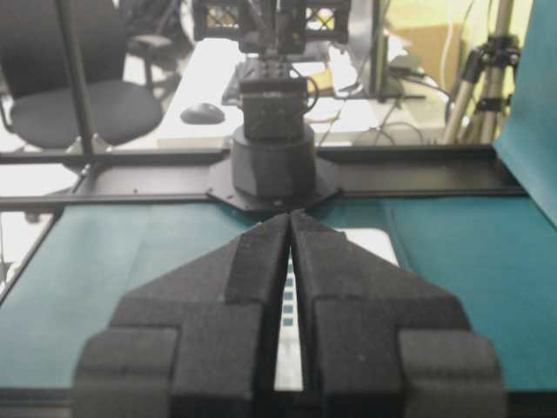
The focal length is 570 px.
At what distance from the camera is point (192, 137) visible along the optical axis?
1.194 metres

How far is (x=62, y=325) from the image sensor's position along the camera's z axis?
535mm

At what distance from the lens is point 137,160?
0.849 m

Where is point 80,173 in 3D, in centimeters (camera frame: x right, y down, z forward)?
(-27.9, -6.2, 81.1)

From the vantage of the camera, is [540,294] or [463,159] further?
[463,159]

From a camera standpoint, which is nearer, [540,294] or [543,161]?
[540,294]

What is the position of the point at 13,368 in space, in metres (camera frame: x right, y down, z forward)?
(-0.225, 0.131, 0.487)

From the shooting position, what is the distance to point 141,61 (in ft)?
10.534

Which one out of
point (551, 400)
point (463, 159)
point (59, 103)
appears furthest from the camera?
point (59, 103)

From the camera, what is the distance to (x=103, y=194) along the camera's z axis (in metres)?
0.759

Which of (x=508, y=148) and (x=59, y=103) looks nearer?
(x=508, y=148)

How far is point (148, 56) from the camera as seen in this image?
3159mm

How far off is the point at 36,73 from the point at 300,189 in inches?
50.98

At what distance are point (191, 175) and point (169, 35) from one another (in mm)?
2707

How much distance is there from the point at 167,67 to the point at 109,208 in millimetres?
2590

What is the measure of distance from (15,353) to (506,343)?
43.6 centimetres

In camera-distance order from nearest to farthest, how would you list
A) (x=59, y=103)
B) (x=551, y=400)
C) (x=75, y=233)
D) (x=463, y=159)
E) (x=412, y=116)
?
1. (x=551, y=400)
2. (x=75, y=233)
3. (x=463, y=159)
4. (x=412, y=116)
5. (x=59, y=103)

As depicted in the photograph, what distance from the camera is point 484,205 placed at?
72.1cm

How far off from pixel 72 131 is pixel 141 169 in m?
0.759

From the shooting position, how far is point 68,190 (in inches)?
30.87

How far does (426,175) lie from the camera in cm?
79.2

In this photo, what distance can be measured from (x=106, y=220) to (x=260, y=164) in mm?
206

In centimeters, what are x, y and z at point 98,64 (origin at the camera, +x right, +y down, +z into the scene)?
(-55.2, -47.9, 177.2)
